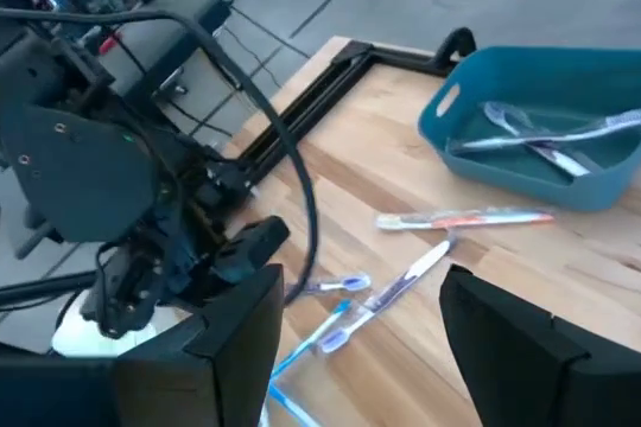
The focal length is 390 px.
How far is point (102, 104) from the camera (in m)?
0.249
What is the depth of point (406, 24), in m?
2.259
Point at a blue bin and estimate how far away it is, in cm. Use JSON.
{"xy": [585, 83], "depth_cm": 39.1}
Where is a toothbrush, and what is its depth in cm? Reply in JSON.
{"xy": [378, 303], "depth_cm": 41.6}
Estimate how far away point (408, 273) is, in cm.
41.5
